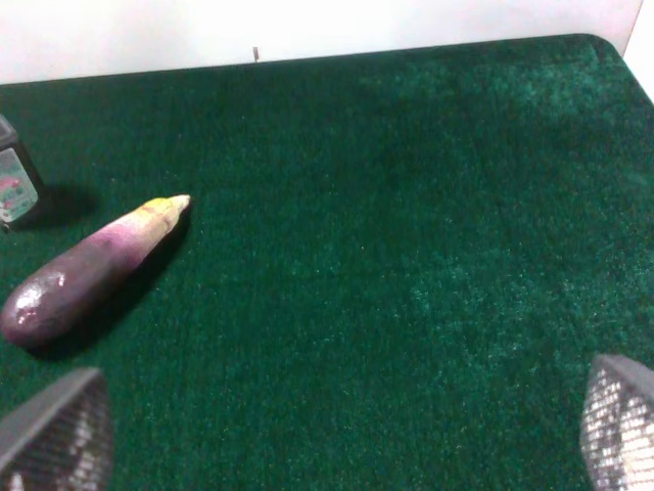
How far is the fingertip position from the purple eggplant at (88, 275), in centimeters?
Distance is 36.5 centimeters.
